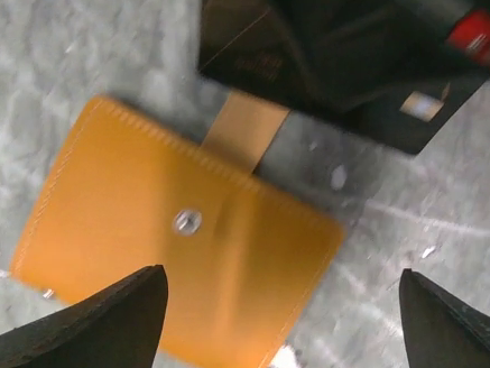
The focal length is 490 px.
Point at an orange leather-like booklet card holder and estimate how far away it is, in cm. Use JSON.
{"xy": [146, 202], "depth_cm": 17.4}
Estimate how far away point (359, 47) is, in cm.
12.4
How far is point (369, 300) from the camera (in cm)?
19.7
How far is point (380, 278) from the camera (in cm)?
19.5
